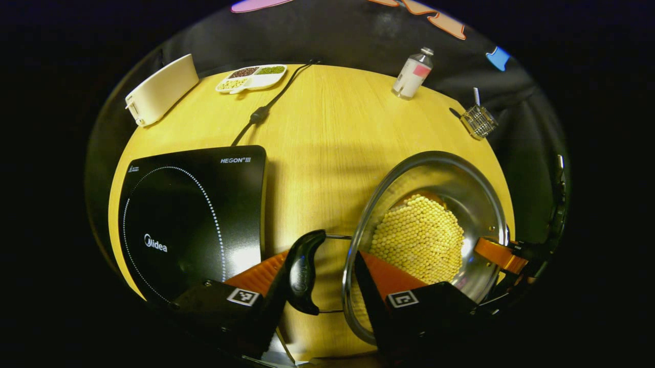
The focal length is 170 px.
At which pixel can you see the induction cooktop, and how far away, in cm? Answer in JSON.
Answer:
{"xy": [189, 215], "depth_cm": 11.2}

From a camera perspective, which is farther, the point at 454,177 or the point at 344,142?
the point at 344,142

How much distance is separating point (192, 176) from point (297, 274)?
148 millimetres

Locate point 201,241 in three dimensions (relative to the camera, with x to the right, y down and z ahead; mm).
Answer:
(-112, 55, 106)

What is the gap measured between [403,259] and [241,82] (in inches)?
18.52

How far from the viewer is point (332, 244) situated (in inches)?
6.78

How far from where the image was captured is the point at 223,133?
0.214 meters

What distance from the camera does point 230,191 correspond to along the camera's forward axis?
131 mm

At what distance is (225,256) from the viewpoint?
0.107 m

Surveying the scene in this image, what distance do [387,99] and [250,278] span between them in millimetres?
420

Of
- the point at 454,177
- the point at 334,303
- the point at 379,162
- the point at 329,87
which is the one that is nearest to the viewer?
the point at 334,303

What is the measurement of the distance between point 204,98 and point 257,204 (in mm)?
353

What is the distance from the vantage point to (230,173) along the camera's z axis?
0.138 metres

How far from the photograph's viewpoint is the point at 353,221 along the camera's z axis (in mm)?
188

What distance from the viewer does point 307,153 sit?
0.223 m

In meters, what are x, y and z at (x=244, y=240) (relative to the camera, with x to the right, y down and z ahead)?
(-0.068, 0.051, 0.118)

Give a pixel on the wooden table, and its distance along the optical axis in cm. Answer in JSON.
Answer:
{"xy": [328, 133], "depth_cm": 24.3}

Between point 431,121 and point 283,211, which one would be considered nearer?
point 283,211

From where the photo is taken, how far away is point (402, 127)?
0.274 metres
